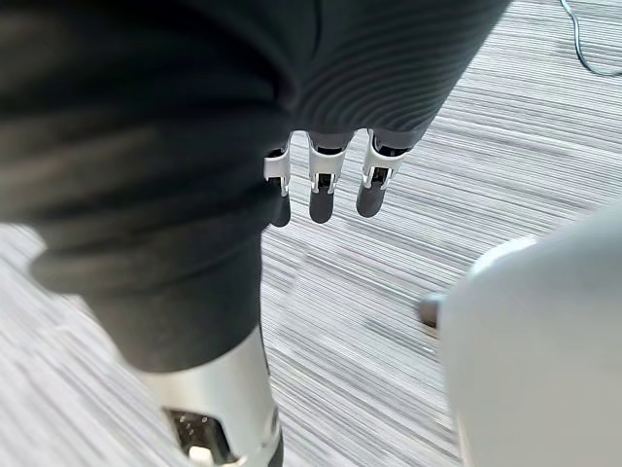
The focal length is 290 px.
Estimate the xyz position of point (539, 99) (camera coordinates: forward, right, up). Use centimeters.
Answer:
(50.9, 41.5, 25.6)

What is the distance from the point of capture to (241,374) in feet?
0.22

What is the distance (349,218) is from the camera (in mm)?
629

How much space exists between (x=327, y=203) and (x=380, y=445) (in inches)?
22.32

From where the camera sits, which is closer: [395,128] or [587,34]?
[395,128]

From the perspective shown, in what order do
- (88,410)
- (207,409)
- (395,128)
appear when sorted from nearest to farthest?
(207,409), (395,128), (88,410)

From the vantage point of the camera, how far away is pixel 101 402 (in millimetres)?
965

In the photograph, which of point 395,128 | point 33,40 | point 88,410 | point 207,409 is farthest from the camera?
point 88,410

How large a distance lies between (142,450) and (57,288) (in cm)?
108.3

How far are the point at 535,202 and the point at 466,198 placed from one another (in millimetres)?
107

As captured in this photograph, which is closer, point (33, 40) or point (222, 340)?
point (33, 40)

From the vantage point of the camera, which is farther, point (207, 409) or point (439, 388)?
point (439, 388)

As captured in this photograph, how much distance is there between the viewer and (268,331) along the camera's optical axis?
0.69 m

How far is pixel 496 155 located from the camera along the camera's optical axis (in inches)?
20.87

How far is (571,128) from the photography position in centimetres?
48.7

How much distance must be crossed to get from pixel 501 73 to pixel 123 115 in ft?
2.29

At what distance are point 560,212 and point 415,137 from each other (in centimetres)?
53.8

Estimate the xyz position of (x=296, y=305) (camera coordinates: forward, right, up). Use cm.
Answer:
(66.2, -1.4, -13.7)

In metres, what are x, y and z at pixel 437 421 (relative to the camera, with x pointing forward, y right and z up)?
(0.520, 0.239, -0.313)

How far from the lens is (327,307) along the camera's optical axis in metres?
0.63

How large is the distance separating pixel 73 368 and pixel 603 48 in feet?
5.46

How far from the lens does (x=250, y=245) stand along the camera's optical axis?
0.07 m

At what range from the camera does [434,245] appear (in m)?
0.56
